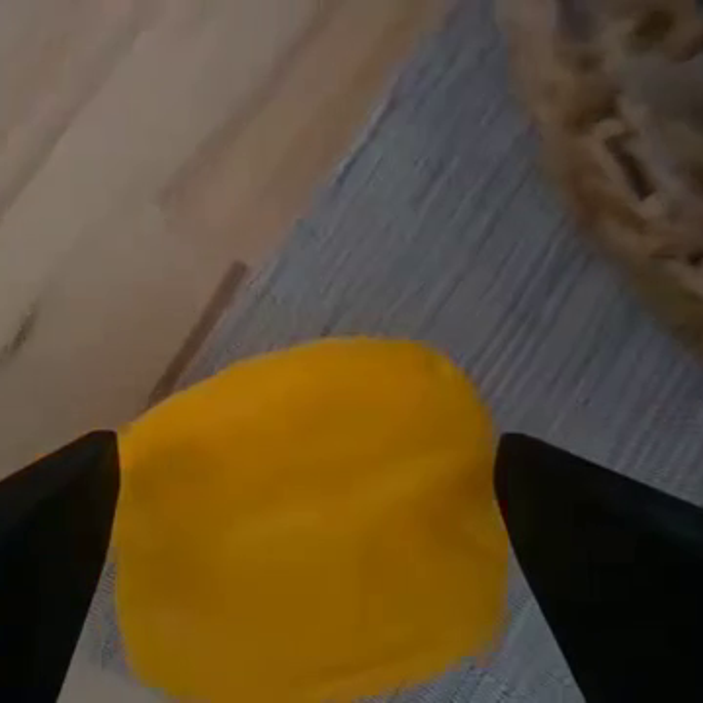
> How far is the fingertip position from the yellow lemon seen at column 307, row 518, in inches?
Something like 1.2 in.
